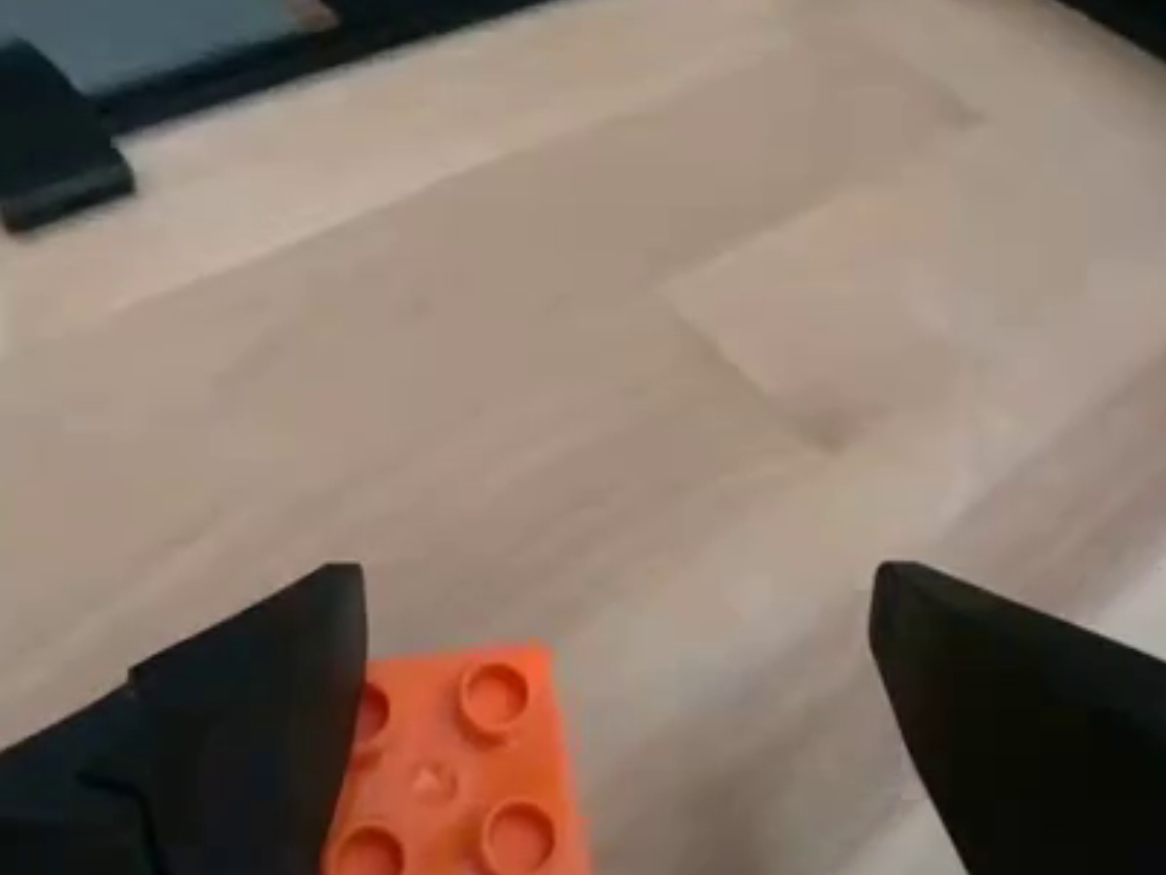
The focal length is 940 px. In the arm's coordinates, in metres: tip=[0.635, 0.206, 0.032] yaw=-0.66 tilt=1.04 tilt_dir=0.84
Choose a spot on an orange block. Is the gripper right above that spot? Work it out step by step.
Orange block: at (446, 800)
Going straight down, the gripper lands at: (588, 694)
Gap right in the picture ≈ -0.020 m
Gap up in the picture ≈ -0.020 m
Picture right, in the arm's axes = (cos(yaw), sin(yaw)) = (cos(-0.66), sin(-0.66)) = (0.790, -0.613)
Picture up, in the arm's axes = (-sin(yaw), cos(yaw)) = (0.613, 0.790)
Move = gap right × picture right + gap up × picture up = -0.020 × (0.790, -0.613) + (-0.020) × (0.613, 0.790) = (-0.028, -0.004) m
New position = tip + move = (0.635, 0.206) + (-0.028, -0.004) = (0.607, 0.202) m
Length of the move = √((-0.028)² + (-0.004)²) = 0.028 m
Lined up (within 0.02 m)? 0.028 ≥ 0.02, so no
